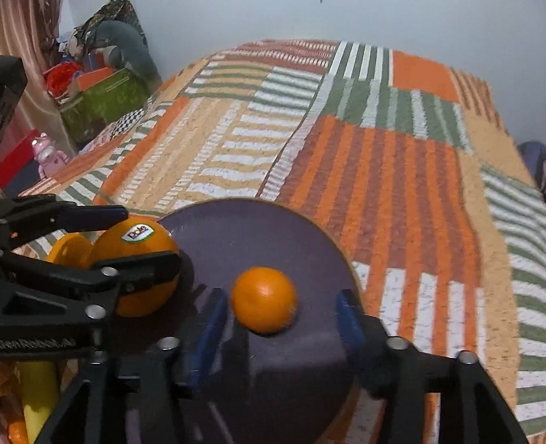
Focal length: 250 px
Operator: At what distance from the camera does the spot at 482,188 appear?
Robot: About 7.7 inches.
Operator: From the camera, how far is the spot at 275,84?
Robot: About 12.6 inches.
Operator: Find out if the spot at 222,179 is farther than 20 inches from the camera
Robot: Nope.
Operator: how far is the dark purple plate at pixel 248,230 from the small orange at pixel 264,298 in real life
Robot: About 2.4 inches.
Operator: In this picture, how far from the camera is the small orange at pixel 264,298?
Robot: About 4.9 inches.
